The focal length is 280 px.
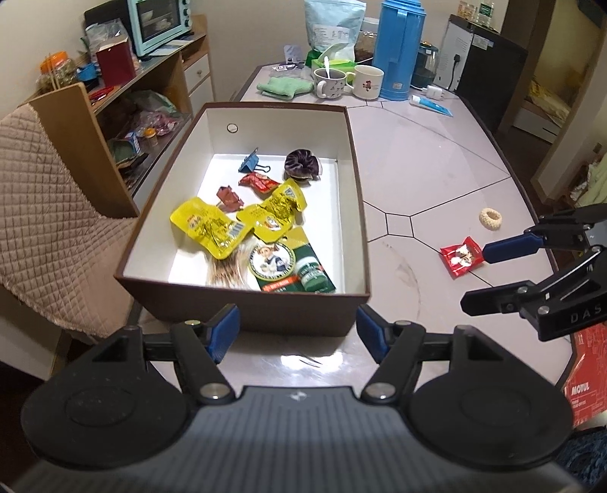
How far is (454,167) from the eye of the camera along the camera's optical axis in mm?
548

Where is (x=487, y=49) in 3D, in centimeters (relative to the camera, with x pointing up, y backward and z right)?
(77.3, -73.9, 76.3)

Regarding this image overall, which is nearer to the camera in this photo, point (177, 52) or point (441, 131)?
point (441, 131)

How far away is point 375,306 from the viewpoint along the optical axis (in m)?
0.355

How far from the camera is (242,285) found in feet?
1.132

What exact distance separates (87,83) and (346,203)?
107.8 cm

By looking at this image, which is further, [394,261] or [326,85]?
[326,85]

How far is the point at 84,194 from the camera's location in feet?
2.695

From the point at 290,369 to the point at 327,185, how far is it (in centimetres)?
30.7

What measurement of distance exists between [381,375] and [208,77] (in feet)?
5.311

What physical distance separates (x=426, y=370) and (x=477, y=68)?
116.7cm

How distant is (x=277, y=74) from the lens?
748mm

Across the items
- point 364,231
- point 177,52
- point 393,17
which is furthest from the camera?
point 177,52

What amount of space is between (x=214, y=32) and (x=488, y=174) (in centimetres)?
138.9

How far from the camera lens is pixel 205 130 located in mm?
452

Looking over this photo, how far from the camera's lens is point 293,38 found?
3.712ft

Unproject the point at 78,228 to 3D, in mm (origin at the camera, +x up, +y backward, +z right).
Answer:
(41, -738, -739)

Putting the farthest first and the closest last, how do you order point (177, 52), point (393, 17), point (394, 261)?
point (177, 52) → point (393, 17) → point (394, 261)

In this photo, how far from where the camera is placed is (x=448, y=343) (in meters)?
0.083

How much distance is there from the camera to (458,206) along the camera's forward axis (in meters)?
0.476

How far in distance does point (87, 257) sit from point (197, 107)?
3.048 ft

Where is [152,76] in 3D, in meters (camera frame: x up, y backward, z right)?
(0.751, -1.001, -0.664)

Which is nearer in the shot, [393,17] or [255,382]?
[255,382]
